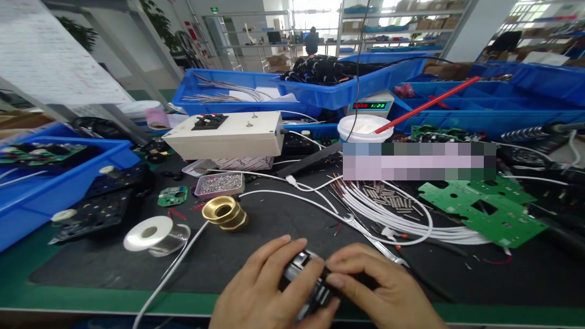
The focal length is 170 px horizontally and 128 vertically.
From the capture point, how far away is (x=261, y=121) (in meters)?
0.323

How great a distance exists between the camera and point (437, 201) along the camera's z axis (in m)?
0.294

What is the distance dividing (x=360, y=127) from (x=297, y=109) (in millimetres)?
221

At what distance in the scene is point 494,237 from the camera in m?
0.244

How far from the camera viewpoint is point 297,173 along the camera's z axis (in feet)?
1.341

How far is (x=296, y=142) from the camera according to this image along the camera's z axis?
45.6 centimetres

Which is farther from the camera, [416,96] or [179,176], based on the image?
[416,96]

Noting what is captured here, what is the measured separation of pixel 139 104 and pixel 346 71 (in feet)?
2.238

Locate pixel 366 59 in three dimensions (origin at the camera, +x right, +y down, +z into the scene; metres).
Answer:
(0.294, -0.557, 0.600)

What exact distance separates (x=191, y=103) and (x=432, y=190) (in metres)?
0.614

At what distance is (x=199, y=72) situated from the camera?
0.575m

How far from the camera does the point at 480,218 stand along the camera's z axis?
0.259m

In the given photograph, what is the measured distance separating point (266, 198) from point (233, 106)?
13.60 inches

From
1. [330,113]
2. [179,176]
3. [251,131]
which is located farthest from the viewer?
[330,113]

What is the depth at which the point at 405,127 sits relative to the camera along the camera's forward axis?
43.9cm

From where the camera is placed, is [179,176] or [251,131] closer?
[251,131]

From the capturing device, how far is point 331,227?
30.0 centimetres

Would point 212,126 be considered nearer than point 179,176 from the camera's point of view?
Yes

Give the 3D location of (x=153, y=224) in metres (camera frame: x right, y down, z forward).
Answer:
(-0.210, 0.118, 0.284)

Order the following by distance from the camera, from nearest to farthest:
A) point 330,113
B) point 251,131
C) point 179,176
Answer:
point 251,131 < point 179,176 < point 330,113

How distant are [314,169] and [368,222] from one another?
18.4 centimetres

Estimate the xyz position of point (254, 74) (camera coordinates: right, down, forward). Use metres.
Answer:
(-0.145, -0.455, 0.615)

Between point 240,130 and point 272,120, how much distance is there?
0.069m
